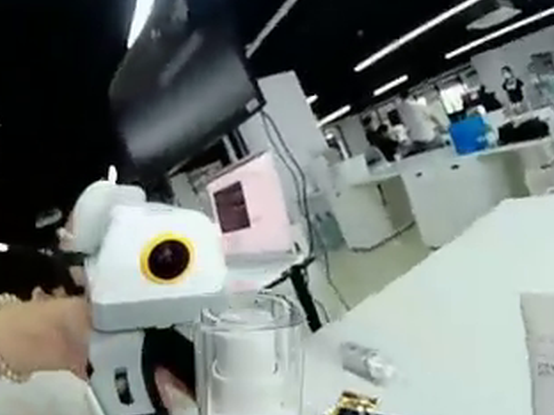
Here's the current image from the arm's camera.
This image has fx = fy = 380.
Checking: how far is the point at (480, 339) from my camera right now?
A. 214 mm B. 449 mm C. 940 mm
B
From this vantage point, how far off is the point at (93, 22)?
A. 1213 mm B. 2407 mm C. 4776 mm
B
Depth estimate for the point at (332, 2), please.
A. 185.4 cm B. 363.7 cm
B
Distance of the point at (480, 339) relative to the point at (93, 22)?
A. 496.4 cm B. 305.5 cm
B
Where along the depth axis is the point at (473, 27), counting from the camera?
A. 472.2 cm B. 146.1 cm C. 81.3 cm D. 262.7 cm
A
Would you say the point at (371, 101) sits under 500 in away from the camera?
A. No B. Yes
B
